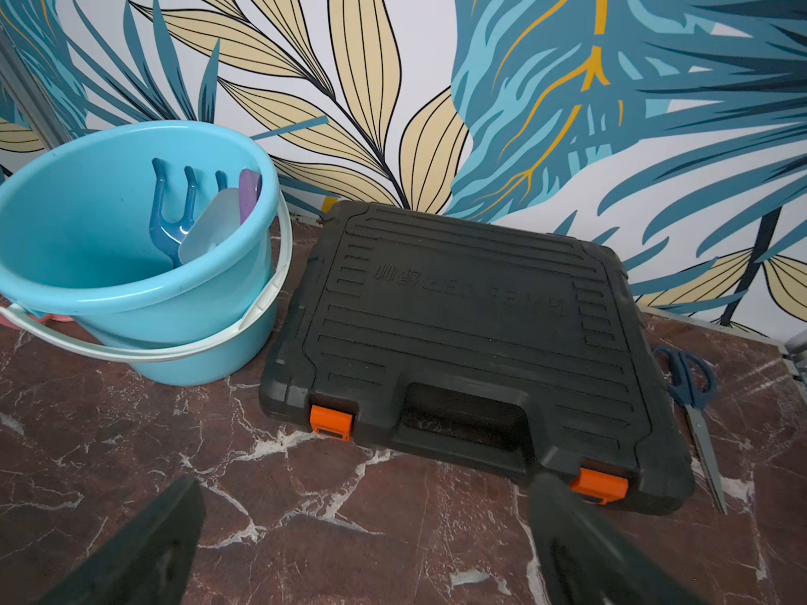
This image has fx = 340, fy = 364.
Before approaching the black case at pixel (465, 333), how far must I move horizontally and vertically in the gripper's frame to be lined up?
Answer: Right by 96 millimetres, then down by 89 millimetres
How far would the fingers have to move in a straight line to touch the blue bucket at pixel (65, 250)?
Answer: About 358 millimetres
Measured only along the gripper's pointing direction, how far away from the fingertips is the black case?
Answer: About 222 millimetres
